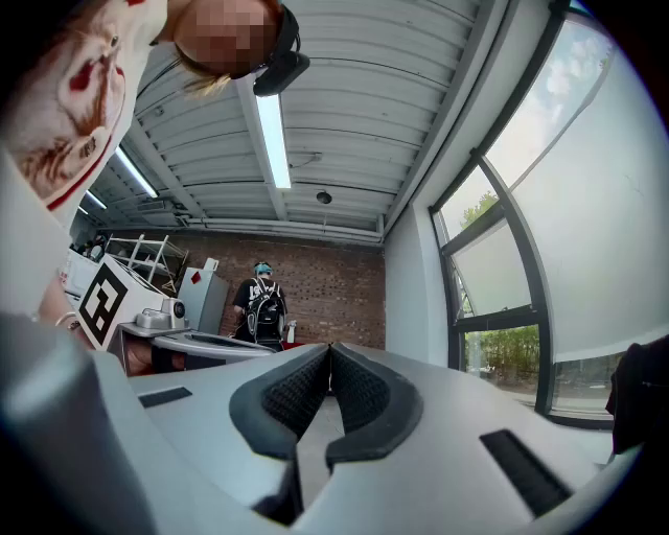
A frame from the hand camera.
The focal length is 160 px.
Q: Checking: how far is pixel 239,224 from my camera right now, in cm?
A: 235.7 cm.
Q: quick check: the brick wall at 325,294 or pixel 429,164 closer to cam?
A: Pixel 429,164.
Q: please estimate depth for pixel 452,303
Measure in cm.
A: 134.7 cm.
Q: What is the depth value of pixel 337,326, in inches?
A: 87.4 in.
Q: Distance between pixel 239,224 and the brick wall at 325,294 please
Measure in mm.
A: 1822 mm.
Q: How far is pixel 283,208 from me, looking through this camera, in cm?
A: 232.3 cm.
